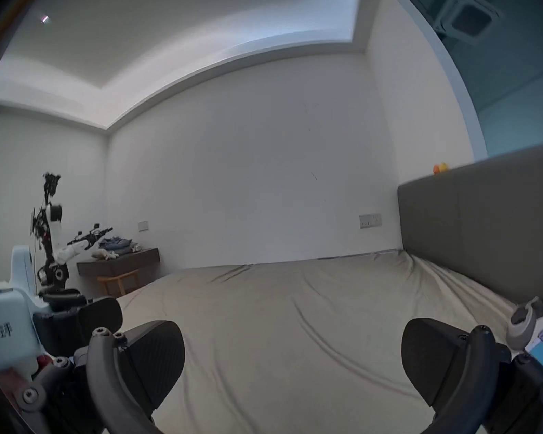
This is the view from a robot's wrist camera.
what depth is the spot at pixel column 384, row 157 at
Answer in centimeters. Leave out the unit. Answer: 130.3
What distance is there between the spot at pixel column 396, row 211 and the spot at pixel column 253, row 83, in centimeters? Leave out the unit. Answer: 166.8
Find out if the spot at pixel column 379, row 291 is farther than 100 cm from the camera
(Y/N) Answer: N.
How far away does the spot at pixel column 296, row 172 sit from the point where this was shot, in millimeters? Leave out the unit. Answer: 1463
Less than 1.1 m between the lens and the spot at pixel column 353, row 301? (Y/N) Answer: Y.
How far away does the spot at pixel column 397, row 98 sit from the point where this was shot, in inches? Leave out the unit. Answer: 39.8
